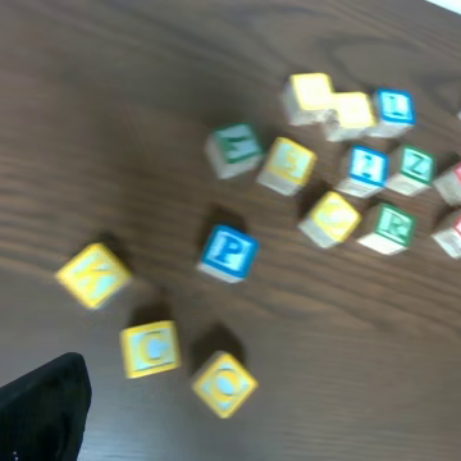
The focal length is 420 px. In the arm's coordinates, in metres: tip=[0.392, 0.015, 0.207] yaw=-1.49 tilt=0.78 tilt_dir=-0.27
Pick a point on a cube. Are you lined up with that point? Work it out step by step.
Cube: pixel (94, 275)
Going straight down, the gripper lands at: (184, 353)
Gap right in the image ≈ -0.061 m
Gap up in the image ≈ 0.046 m
Image right, in the arm's axes = (cos(yaw), sin(yaw)) = (cos(-1.49), sin(-1.49)) = (0.081, -0.997)
Image up, in the arm's axes = (-sin(yaw), cos(yaw)) = (0.997, 0.081)
Move = gap right × image right + gap up × image up = -0.061 × (0.081, -0.997) + 0.046 × (0.997, 0.081) = (0.041, 0.065) m
Goal = tip + move = (0.392, 0.015) + (0.041, 0.065) = (0.433, 0.080) m
Distance to move = √(0.041² + 0.065²) = 0.077 m
Lined up (within 0.02 m)? 0.077 ≥ 0.02, so no
